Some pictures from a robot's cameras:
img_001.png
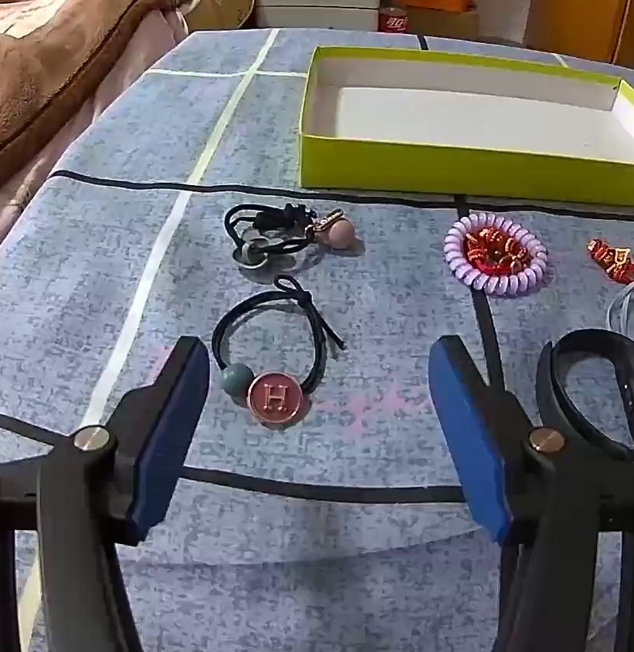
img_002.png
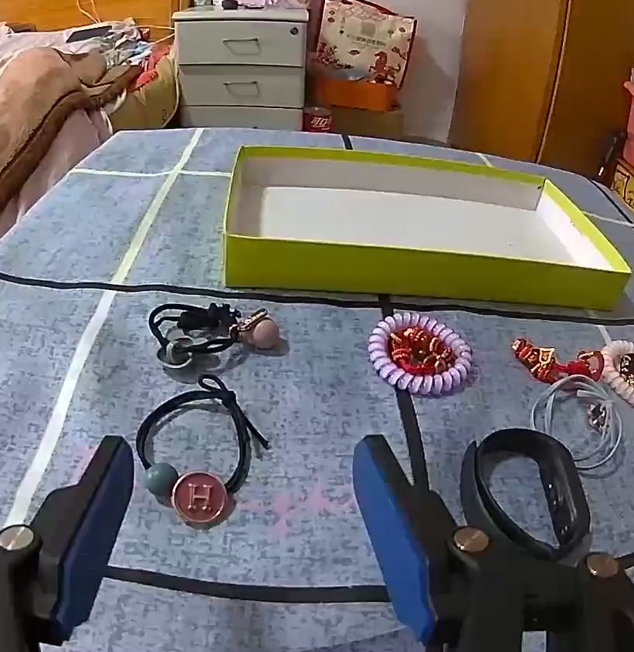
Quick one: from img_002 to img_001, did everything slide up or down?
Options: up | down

up

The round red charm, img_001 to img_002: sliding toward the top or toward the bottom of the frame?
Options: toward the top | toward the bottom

toward the bottom

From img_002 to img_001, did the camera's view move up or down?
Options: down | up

down

